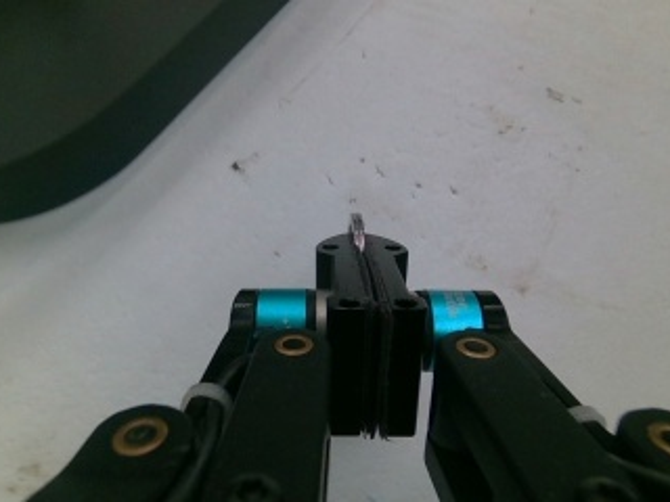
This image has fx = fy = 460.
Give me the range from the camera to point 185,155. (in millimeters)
The depth is 189 millimeters.

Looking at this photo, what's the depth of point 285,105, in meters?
The depth is 0.20 meters.

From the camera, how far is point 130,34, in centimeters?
I'd estimate 22 centimeters.

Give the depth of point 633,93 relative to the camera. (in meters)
I'd estimate 0.21 meters.

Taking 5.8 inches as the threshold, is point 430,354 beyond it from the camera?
no

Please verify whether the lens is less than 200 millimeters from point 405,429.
yes

